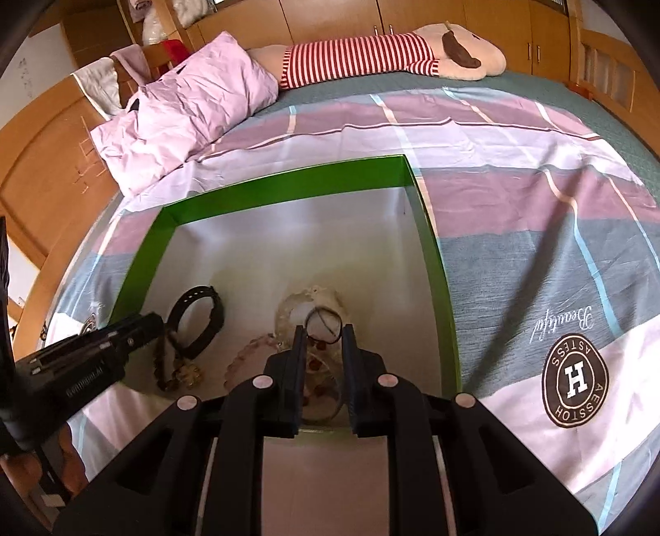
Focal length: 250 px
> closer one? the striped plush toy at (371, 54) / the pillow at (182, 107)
The pillow.
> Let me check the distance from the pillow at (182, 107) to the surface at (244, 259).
20.0in.
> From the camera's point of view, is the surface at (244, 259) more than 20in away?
No.
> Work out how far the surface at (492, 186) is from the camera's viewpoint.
9.9in.
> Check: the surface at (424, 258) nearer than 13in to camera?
Yes.
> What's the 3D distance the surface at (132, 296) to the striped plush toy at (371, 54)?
36.1in.
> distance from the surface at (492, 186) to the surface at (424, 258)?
7.2in.
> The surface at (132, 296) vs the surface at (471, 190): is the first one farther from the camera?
No.
